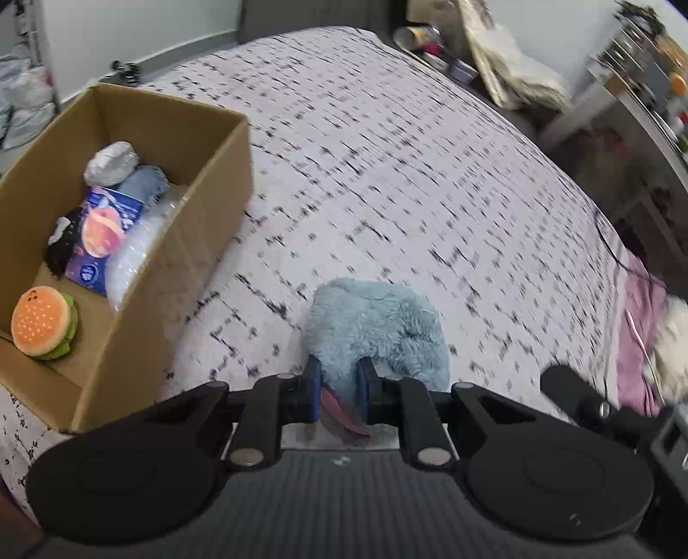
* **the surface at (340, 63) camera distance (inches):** 15.7
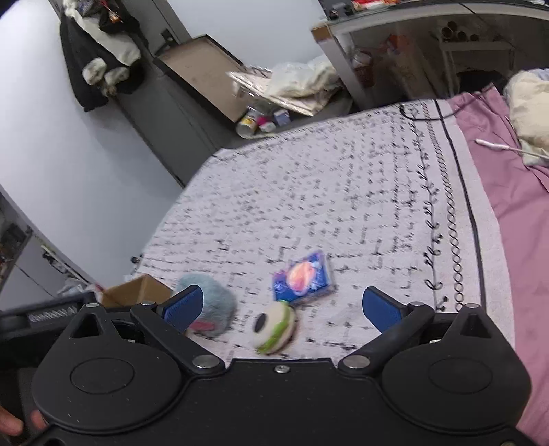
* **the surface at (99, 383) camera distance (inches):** 1.5
